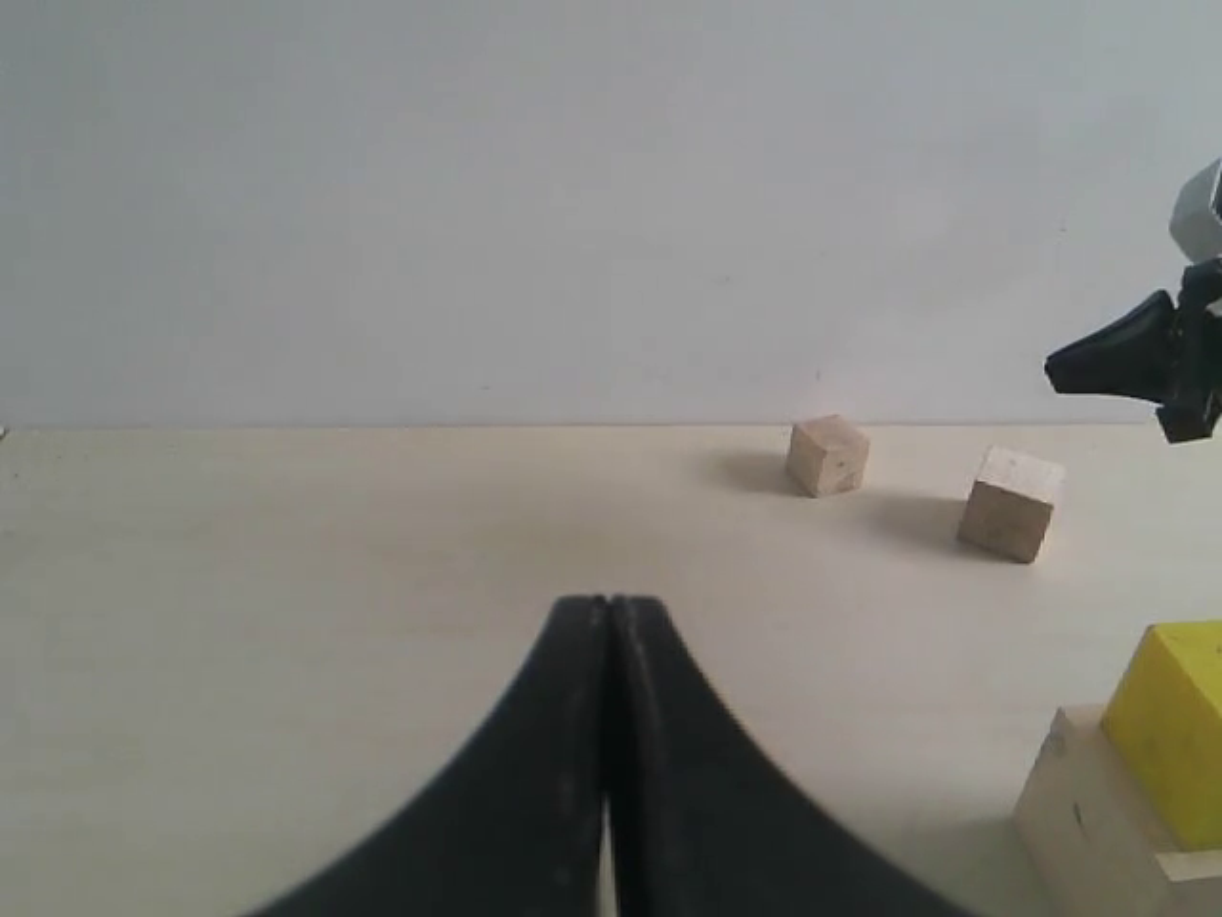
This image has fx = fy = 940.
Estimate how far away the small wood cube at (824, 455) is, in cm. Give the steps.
True size ≈ 5.4 cm
Opposite edges: (789, 455), (867, 455)
Apparent size = 867 - 789 = 78 px
Depth = focal length × true size / apparent size = 940 × 5.4 / 78 = 65.1 cm
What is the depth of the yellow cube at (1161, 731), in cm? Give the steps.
True size ≈ 7.2 cm
Opposite edges: (1161, 625), (1161, 816)
Apparent size = 816 - 625 = 191 px
Depth = focal length × true size / apparent size = 940 × 7.2 / 191 = 35.4 cm
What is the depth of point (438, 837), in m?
0.07
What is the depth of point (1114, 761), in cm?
38.5
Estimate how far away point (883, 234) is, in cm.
66.1
